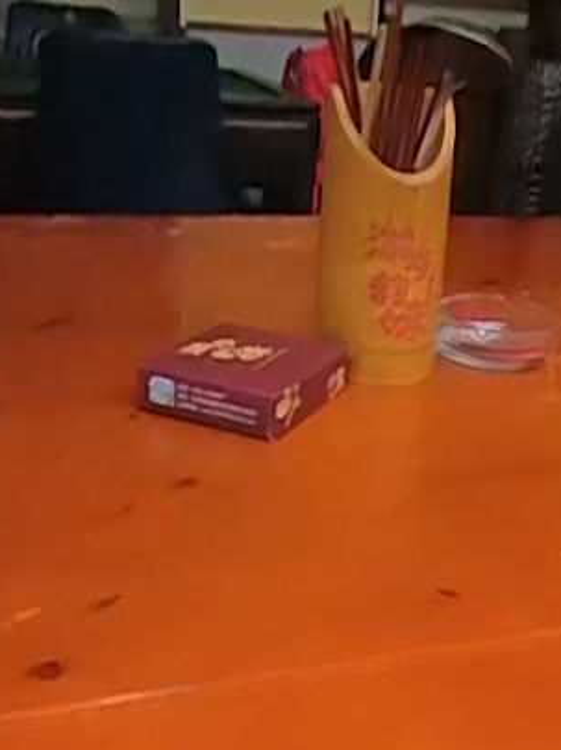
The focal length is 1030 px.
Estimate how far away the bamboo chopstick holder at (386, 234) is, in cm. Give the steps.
Opposite edges: (447, 103), (426, 377)
Actual size ≈ 19.4 cm
Apparent size = √((447 - 426)² + (377 - 103)²) = 275 px
Depth = focal length · actual size / apparent size = 1030 · 19.4 / 275 = 72.7 cm
